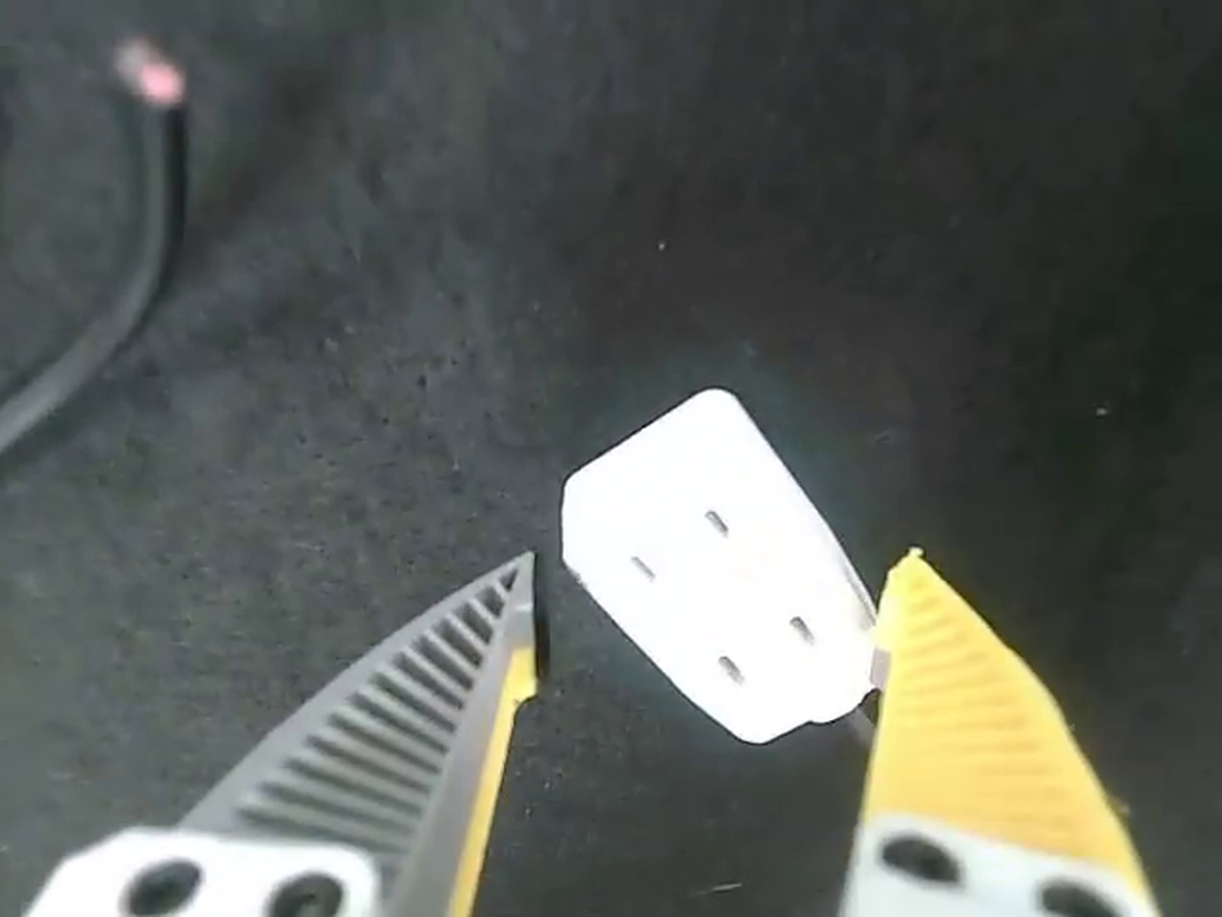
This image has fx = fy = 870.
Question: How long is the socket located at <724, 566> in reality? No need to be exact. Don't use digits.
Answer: Two inches.

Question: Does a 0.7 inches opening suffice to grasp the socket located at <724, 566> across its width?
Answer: No.

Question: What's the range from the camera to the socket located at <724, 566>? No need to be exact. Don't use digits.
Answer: Five inches.

